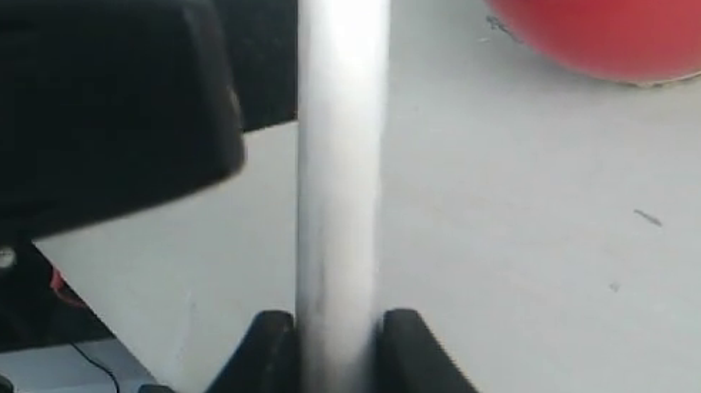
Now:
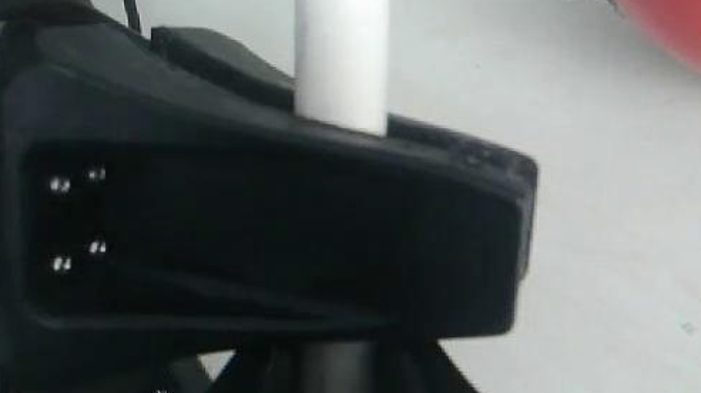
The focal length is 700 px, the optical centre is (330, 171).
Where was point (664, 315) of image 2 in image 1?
[594, 281]
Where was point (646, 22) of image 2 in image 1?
[527, 35]
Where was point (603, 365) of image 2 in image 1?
[552, 335]
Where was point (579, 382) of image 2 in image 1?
[535, 354]
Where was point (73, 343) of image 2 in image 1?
moved
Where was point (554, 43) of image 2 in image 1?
[476, 76]
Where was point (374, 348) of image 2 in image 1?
on the gripper
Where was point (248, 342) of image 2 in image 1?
on the gripper
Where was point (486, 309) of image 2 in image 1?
moved
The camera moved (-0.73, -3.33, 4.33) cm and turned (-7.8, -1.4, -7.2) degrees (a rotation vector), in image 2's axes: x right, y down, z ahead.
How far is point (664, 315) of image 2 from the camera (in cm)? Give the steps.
Same point in image 1: (594, 281)
Lens distortion: small
Without the rotation = (594, 281) rotated by (7.8, 1.4, 7.2) degrees = (600, 219)
Shift in y = 219 − 315 = -96 px
Pixels from centre = 219 − 171 = 48 px
Depth = (focal length × move down − pixels from centre × move ahead) ÷ shift = (700 × (-3.33) − 48 × 4.33) ÷ (-96) = (-2331 − 207.84) ÷ (-96) = -2538.84 ÷ (-96) = 26.4 cm
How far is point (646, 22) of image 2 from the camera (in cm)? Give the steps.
Same point in image 1: (527, 35)
Lens distortion: small
Without the rotation = (527, 35) rotated by (7.8, 1.4, 7.2) degrees = (575, -40)
Shift in x = 575 − 646 = -71 px
Pixels from centre = 575 − 330 = 245 px
Depth = (focal length × move right − pixels from centre × move ahead) ÷ shift = (700 × (-0.73) − 245 × 4.33) ÷ (-71) = (-511 − 1060.85) ÷ (-71) = -1571.85 ÷ (-71) = 22.1 cm
